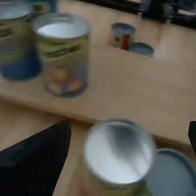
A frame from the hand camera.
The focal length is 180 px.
Q1. How much more must the gripper move forward for its fingers to be level with the silvery-topped can at pixel (117, 153)? Report lengths in inches. Digits only.
A1. 2

Q2. Does the silvery-topped can at pixel (117, 153) lie left or right of the jaws?
A2. left

Q3. how far up or down should you move the gripper, in its own frame, to line up on the silvery-topped can at pixel (117, 153)? Report lengths in inches. Digits only. Positive means down.
A3. 2

